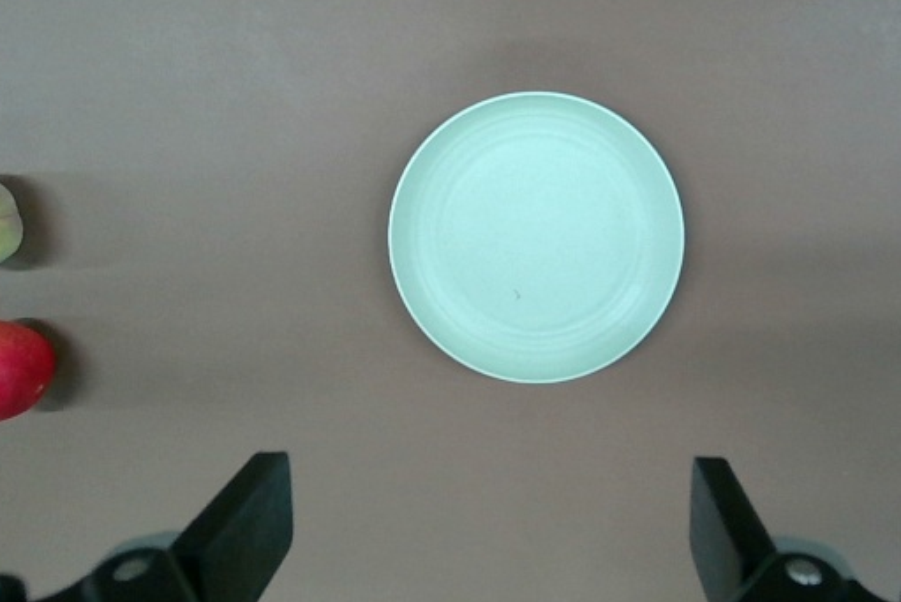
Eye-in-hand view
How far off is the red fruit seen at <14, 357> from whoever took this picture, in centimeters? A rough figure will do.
51

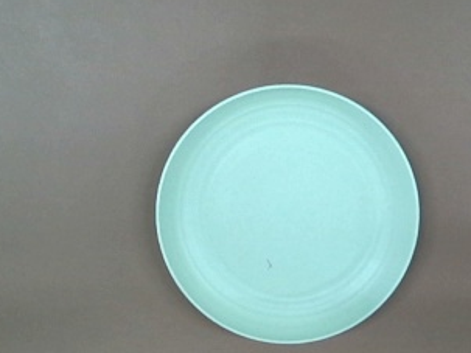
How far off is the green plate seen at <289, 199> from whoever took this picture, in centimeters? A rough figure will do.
53

